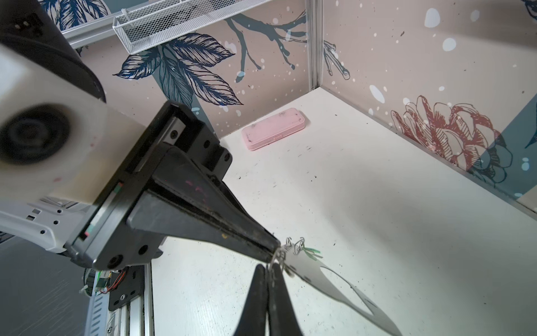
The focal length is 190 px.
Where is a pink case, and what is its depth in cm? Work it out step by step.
Pixel: (280, 125)
Edges: (244, 141), (302, 116)
Size in the image = sqrt((302 - 244)^2 + (141 - 116)^2) = 63 px
Actual size ≈ 20.5 cm
Depth = focal length * actual size / size in the image = 190 * 20.5 / 63 = 61.8 cm
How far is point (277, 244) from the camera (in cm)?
10.8
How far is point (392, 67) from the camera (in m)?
0.50
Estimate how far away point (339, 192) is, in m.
0.46
